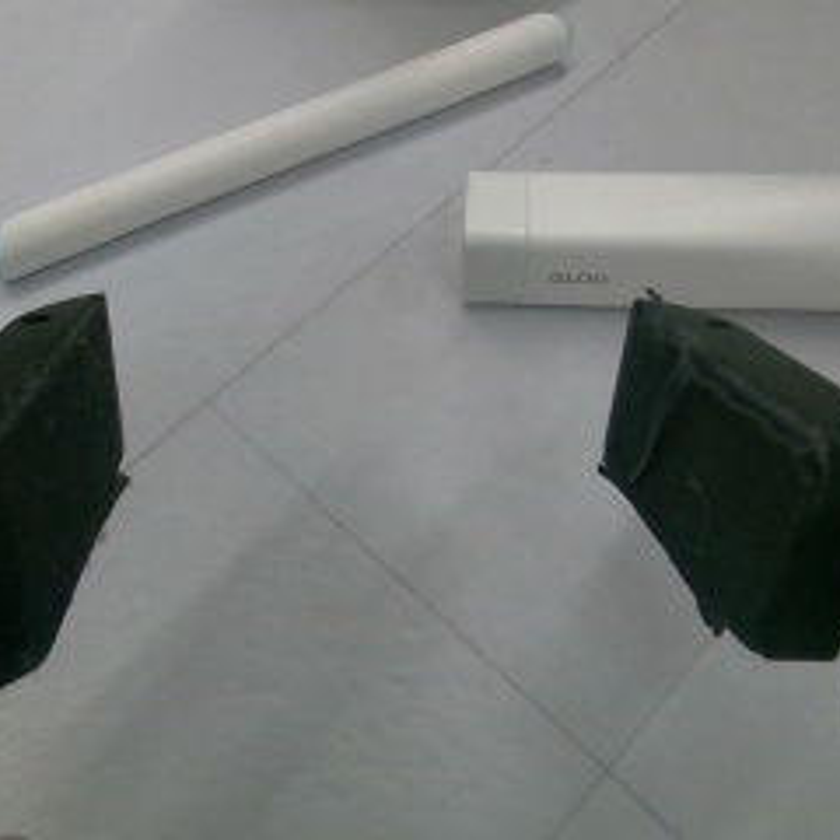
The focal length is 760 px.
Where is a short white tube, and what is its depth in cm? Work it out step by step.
Location: (736, 243)
Edge pixels: (742, 176), (742, 306)
Span in the image = 306 - 176 = 130 px
Real span ≈ 2.3 cm
Distance = focal length × real span / span in the image = 760 × 2.3 / 130 = 13.4 cm
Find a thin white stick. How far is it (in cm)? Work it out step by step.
Location: (274, 145)
Edge pixels: (267, 117), (288, 169)
Span in the image = √((288 - 267)² + (169 - 117)²) = 56 px
Real span ≈ 1.3 cm
Distance = focal length × real span / span in the image = 760 × 1.3 / 56 = 17.6 cm
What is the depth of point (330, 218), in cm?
17.0
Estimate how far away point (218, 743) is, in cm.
11.8
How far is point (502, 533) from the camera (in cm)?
13.0
